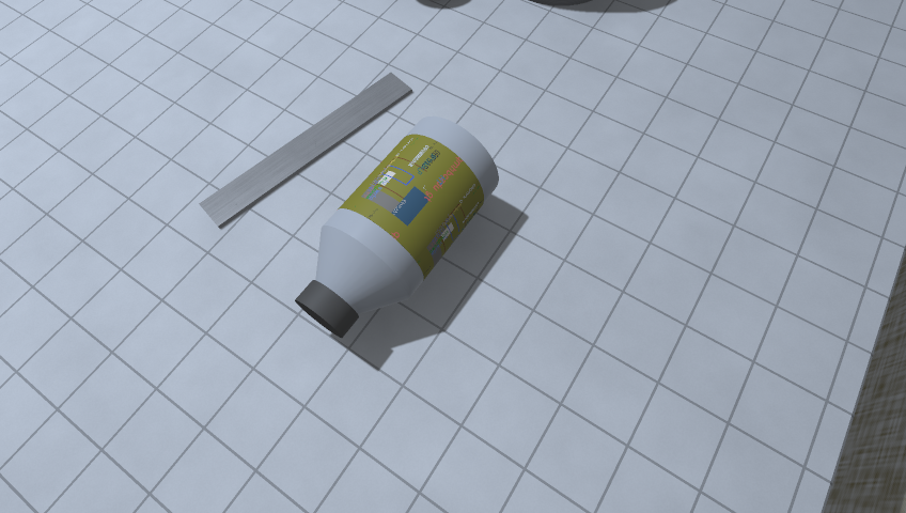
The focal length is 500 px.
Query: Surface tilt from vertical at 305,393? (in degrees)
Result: 90
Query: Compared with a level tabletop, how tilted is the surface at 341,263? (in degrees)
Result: 34
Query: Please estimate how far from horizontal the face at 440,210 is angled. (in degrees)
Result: 48
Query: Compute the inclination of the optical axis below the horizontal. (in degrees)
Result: 63
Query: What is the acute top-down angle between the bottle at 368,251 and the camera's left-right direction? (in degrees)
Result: 55
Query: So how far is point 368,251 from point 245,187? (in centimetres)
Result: 13.2
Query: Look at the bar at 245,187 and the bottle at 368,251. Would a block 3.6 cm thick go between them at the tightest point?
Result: yes
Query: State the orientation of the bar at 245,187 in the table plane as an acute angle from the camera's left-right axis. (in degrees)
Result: 43
